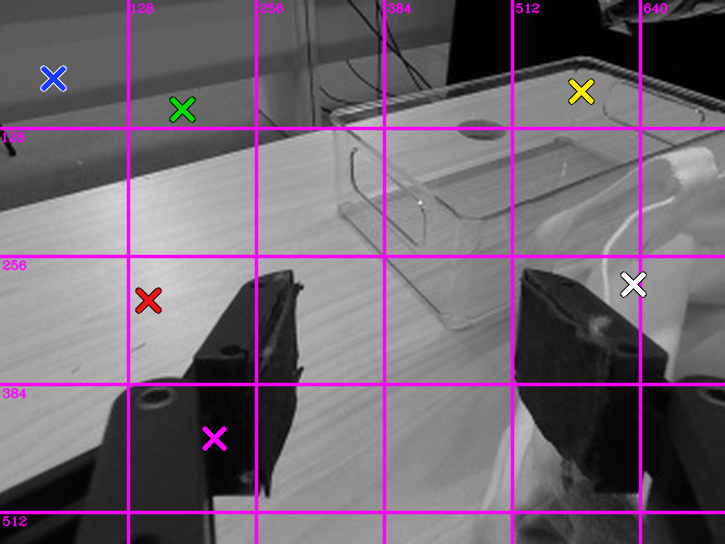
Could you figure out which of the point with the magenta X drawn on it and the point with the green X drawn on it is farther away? Depth comparison of the point with the magenta X drawn on it and the point with the green X drawn on it: the farther is the point with the green X drawn on it.
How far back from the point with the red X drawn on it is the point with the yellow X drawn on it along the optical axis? The extra depth of the point with the yellow X drawn on it over the point with the red X drawn on it is 13.3 cm.
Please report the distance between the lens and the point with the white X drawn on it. From the lens, the point with the white X drawn on it is about 19.1 cm away.
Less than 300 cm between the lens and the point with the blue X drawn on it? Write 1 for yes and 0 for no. 1
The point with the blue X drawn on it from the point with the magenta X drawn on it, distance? The distance separating the point with the blue X drawn on it and the point with the magenta X drawn on it is roughly 153.9 cm.
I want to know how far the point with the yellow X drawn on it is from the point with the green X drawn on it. The estimated distance from the point with the green X drawn on it to the point with the yellow X drawn on it is 205.8 cm.
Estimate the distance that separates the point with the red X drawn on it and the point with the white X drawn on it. The direct distance between the point with the red X drawn on it and the point with the white X drawn on it works out to 26.9 cm.
